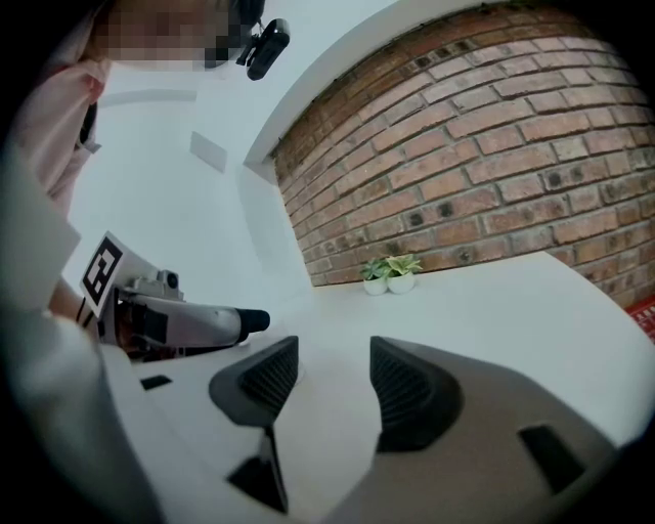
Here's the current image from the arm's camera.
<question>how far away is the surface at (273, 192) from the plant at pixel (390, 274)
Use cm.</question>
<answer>My estimate is 64.6 centimeters.</answer>
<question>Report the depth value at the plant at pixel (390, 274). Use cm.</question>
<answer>I'd estimate 32.2 centimeters.</answer>
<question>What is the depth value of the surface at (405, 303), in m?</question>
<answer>The depth is 0.281 meters.</answer>
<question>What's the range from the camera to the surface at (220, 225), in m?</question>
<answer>The camera is 0.612 meters from the surface at (220, 225).</answer>
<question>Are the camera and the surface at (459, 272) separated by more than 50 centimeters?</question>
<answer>No</answer>
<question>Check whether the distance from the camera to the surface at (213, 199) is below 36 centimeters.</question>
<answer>No</answer>
